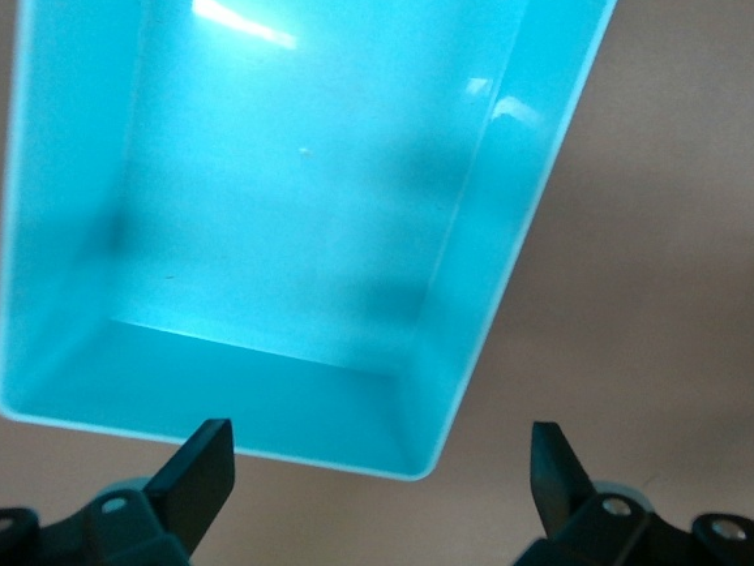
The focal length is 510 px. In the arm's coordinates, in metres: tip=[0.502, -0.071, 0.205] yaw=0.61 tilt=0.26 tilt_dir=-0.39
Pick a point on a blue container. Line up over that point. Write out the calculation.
Blue container: pixel (283, 145)
Going straight down, the gripper lands at: (356, 259)
Offset right in the image ≈ -0.043 m
Offset up in the image ≈ 0.081 m
Image right, in the arm's axes = (cos(yaw), sin(yaw)) = (cos(0.61), sin(0.61)) = (0.820, 0.573)
Image up, in the arm's axes = (-sin(yaw), cos(yaw)) = (-0.573, 0.820)
Move = offset right × image right + offset up × image up = -0.043 × (0.820, 0.573) + 0.081 × (-0.573, 0.820) = (-0.082, 0.042) m
Target = tip + move = (0.502, -0.071) + (-0.082, 0.042) = (0.420, -0.029) m
Length of the move = √((-0.082)² + 0.042²) = 0.092 m
Lined up to begin with (within 0.02 m)? 0.092 ≥ 0.02, so no
